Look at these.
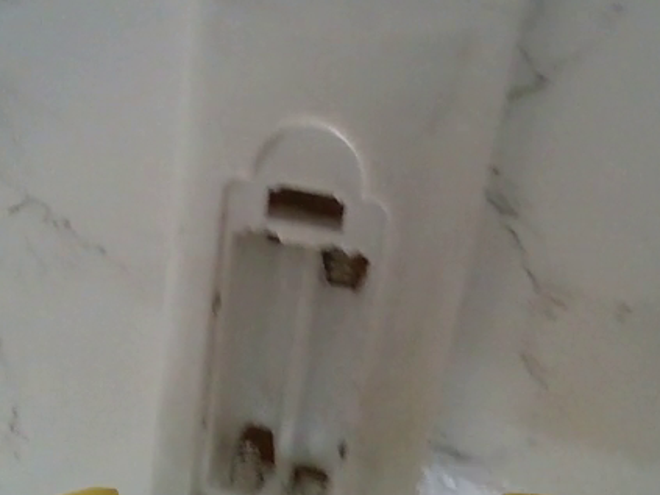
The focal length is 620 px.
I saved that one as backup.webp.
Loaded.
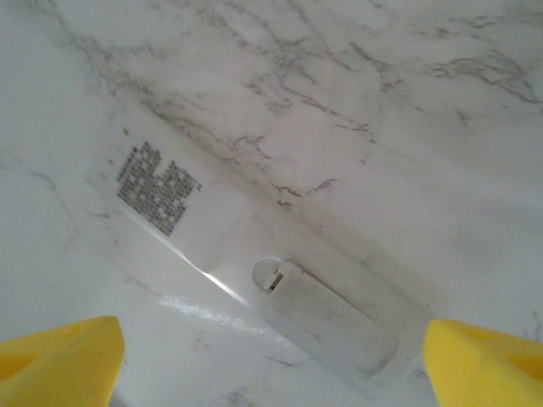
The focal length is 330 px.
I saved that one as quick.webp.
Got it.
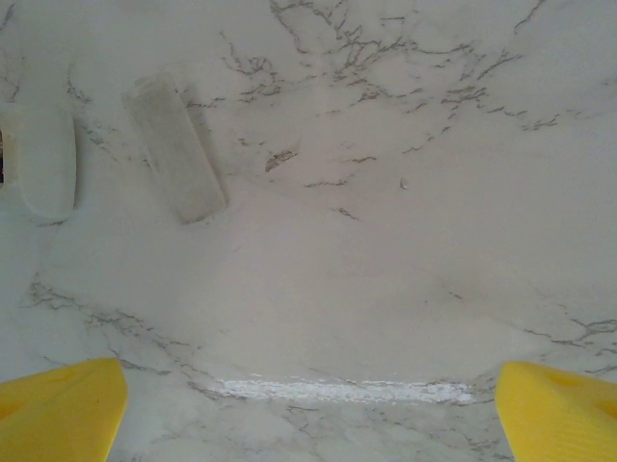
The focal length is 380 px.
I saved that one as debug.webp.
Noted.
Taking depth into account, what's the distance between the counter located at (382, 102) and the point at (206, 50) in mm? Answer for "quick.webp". The actual distance between the counter located at (382, 102) and the point at (206, 50) is close to 86 millimetres.
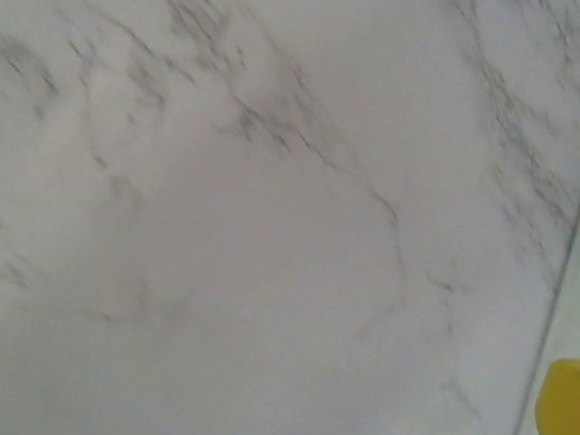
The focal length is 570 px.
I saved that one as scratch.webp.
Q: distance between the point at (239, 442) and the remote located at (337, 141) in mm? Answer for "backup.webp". As the crow flies, the point at (239, 442) to the remote located at (337, 141) is 54 millimetres.
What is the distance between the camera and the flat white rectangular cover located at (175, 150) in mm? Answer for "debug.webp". The camera is separated from the flat white rectangular cover located at (175, 150) by 153 millimetres.
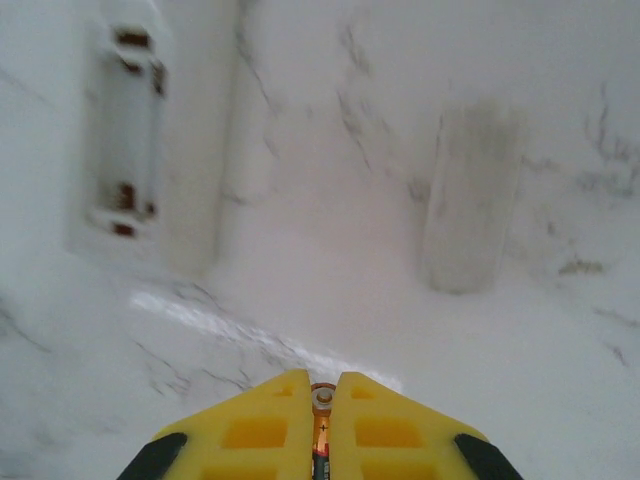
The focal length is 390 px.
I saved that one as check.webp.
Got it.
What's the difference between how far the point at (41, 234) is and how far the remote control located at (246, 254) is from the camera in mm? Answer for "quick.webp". The camera's distance to the point at (41, 234) is greater than its distance to the remote control located at (246, 254) by 49 millimetres.
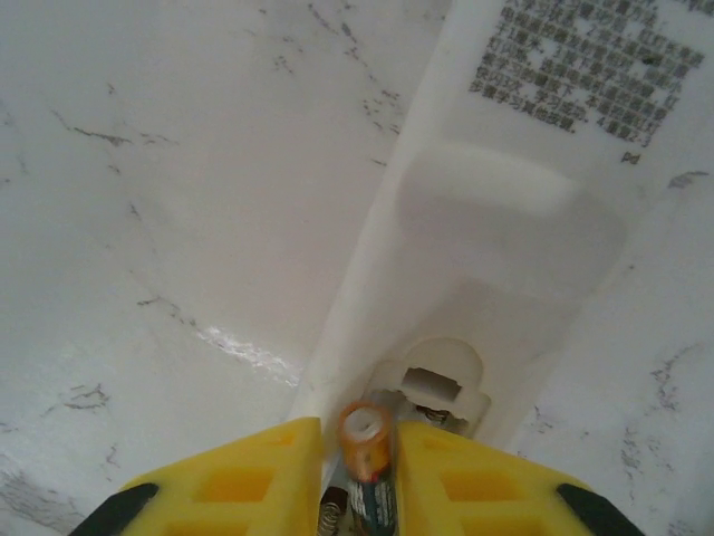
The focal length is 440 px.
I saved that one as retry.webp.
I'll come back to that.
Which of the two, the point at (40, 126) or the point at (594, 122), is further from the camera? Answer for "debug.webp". Given the point at (40, 126) and the point at (594, 122), the farther one from the lens is the point at (40, 126).
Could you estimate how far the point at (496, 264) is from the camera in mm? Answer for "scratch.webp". The estimated depth of the point at (496, 264) from the camera is 244 millimetres.
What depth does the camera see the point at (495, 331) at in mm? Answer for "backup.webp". The image puts the point at (495, 331) at a depth of 107 millimetres.
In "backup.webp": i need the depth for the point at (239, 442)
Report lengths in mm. Measured from the camera, the point at (239, 442) is 104 millimetres away.
